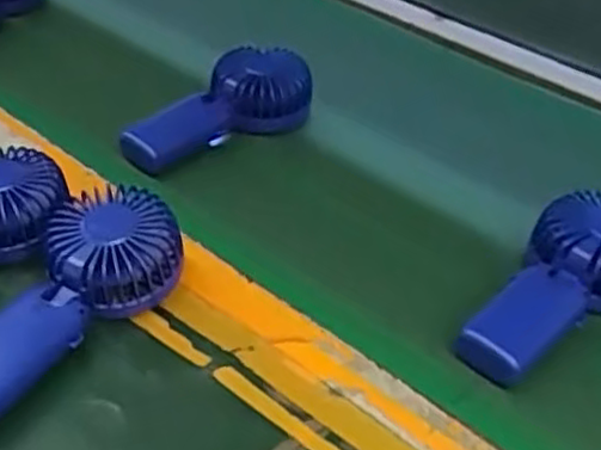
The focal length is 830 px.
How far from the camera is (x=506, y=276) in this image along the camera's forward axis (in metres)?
0.565

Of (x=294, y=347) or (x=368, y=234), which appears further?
(x=368, y=234)

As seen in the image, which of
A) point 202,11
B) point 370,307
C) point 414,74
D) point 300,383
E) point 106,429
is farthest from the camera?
point 202,11

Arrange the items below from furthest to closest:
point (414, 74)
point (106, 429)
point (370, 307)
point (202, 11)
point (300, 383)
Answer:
point (202, 11) > point (414, 74) > point (370, 307) > point (300, 383) > point (106, 429)

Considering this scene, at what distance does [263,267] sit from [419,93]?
32.6cm

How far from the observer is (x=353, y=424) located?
0.477 meters

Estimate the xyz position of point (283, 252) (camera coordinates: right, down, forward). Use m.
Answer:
(-0.013, 0.020, 0.603)

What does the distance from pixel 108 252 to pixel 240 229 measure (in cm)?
12.9

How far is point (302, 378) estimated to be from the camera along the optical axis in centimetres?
49.7

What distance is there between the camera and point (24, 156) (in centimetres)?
55.3

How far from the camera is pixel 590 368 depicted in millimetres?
543

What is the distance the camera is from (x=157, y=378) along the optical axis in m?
0.479

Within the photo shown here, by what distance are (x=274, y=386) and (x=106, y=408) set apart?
3.87 inches

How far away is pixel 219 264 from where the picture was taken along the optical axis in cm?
56.2

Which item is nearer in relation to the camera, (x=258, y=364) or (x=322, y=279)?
(x=258, y=364)

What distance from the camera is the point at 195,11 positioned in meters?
1.072

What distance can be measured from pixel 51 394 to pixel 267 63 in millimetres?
356

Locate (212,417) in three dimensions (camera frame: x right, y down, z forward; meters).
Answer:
(-0.050, 0.108, 0.468)

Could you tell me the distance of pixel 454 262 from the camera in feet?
1.910

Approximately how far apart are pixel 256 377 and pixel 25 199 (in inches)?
7.57

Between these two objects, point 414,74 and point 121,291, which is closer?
point 121,291

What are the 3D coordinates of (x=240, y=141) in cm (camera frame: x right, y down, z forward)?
(-5.0, -6.9, 69.1)

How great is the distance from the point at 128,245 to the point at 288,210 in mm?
142
